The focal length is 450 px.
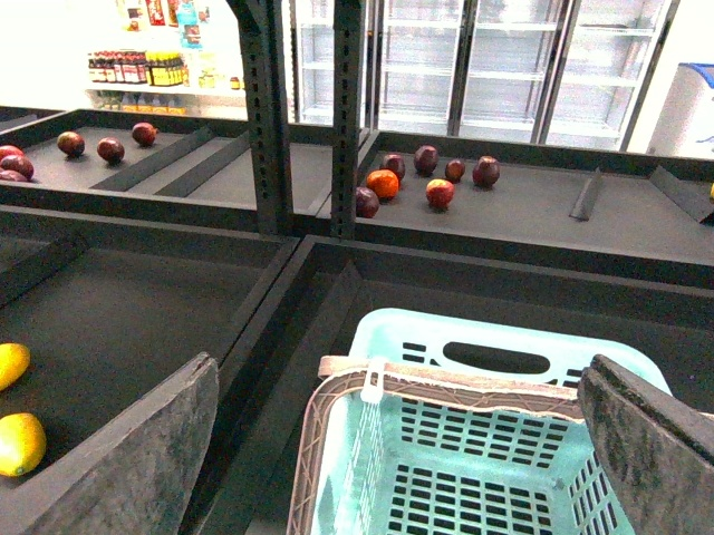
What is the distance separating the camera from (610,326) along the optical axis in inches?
30.86

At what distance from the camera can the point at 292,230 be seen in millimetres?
1002

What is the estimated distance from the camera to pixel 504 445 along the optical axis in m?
0.539

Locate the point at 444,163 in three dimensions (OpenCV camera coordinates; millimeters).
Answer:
(312, -389, 1567)

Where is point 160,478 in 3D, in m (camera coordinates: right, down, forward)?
(-0.035, 0.036, 0.078)

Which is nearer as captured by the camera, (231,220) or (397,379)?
(397,379)

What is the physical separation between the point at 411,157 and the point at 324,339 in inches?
42.62

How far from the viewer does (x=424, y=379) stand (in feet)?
0.994

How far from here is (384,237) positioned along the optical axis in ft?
3.224

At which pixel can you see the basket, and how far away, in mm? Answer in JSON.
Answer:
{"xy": [424, 328], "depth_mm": 487}

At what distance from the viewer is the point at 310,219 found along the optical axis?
0.981 meters

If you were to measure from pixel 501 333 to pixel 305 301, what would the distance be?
43.5 centimetres

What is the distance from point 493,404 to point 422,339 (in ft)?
0.665

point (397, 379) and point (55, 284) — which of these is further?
point (55, 284)

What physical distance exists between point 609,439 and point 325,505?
26.5 centimetres

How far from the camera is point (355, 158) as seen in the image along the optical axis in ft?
2.643

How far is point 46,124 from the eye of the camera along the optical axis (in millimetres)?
1668

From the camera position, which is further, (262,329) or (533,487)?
(262,329)
